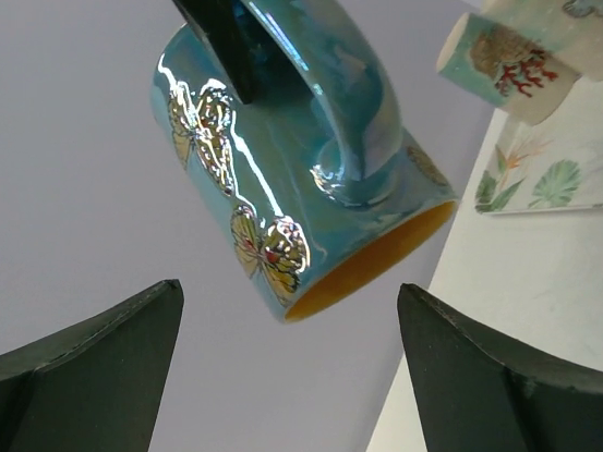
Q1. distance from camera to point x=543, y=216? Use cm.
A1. 44.0

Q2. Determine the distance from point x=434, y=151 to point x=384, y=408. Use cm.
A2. 39.8

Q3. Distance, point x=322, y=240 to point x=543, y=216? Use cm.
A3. 39.6

